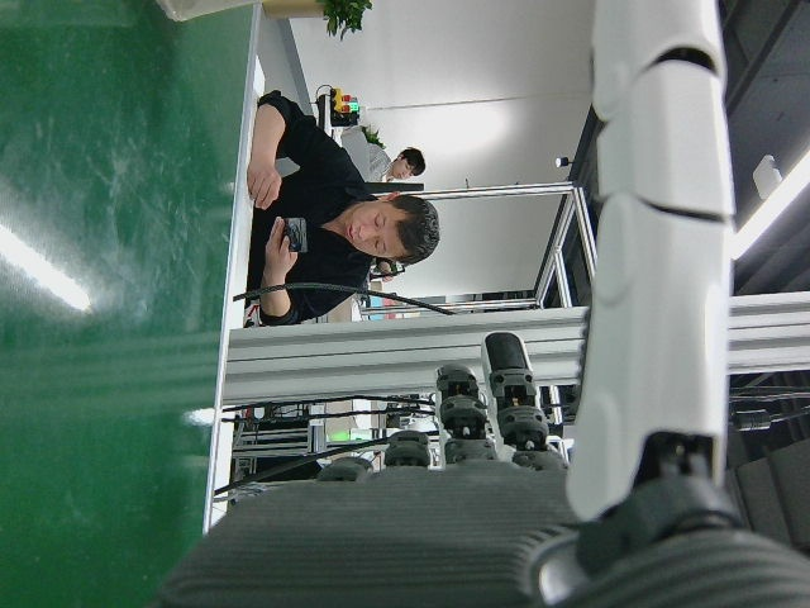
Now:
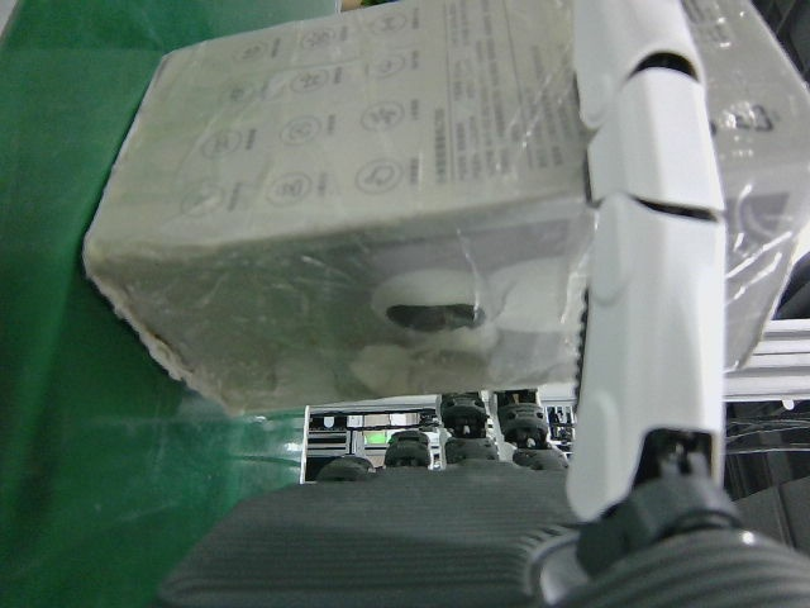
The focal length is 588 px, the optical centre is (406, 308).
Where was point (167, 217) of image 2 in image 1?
out of view
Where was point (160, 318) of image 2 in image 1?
out of view
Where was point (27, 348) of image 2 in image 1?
out of view
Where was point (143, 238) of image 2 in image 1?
out of view
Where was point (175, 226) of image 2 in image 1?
out of view
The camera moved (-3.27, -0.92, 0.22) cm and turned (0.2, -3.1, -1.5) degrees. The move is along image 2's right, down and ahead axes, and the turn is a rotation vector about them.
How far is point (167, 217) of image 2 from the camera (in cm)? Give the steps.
Match in image 1: out of view, so can't triangulate
Estimated depth ≈ 11.7 cm
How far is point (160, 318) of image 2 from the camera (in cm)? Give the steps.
Match in image 1: out of view, so can't triangulate
Estimated depth ≈ 12.9 cm
